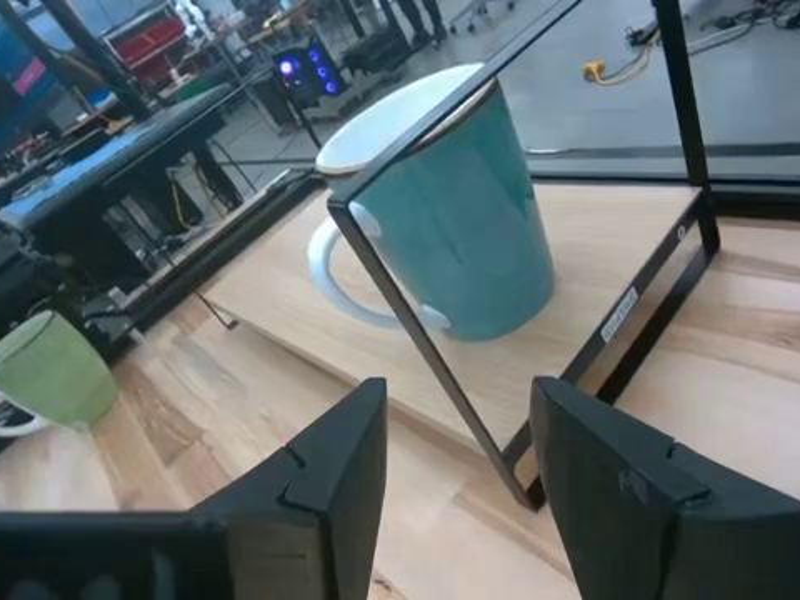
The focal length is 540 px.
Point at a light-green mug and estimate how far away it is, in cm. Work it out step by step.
Location: (44, 372)
Opposite edges: (0, 342), (62, 424)
Span in the image = sqrt((62 - 0)^2 + (424 - 342)^2) = 103 px
True span: about 10.0 cm
Distance = focal length * true span / span in the image = 540 * 10.0 / 103 = 52.4 cm
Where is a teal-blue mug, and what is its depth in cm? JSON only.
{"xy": [447, 215], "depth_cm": 25.2}
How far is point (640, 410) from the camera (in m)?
0.272
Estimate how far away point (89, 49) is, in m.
1.357
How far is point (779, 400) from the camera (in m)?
0.244
